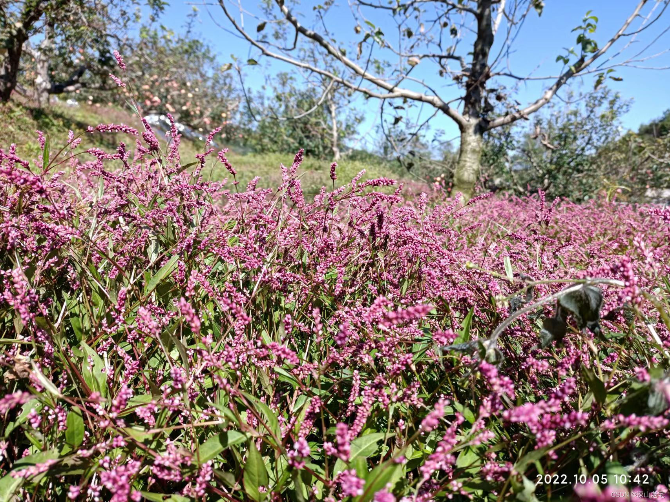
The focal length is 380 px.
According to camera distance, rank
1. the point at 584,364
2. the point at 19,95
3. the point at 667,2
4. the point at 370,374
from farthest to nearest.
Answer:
the point at 19,95 > the point at 667,2 > the point at 370,374 > the point at 584,364

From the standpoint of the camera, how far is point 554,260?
6.19 ft

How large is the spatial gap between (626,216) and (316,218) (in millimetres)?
3964

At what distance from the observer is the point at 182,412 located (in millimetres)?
1049

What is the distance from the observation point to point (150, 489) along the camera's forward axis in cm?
104

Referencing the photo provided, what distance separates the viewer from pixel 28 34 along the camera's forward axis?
33.3ft

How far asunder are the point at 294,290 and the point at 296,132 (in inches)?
908

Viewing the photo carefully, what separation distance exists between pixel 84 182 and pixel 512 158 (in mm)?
13202

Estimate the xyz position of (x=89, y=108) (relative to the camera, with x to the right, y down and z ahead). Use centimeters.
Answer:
(-1436, -835, 2226)

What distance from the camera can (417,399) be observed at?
1062 mm

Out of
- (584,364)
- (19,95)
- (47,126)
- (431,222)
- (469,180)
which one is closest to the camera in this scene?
(584,364)

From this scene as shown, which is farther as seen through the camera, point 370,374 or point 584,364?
point 370,374

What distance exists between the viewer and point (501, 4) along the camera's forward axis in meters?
6.15

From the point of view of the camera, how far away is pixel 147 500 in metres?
0.95

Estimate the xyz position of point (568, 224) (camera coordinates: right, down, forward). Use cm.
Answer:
(212, -24, 344)

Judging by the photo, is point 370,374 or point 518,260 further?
point 518,260

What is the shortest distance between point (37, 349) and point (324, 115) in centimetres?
2235

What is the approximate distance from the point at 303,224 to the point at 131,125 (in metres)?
22.1

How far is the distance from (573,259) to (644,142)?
12.1m

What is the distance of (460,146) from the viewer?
6362 mm

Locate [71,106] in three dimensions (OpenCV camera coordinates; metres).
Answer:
(-14.83, -8.15, 21.42)

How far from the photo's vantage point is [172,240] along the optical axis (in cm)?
159

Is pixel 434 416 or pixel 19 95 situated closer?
pixel 434 416
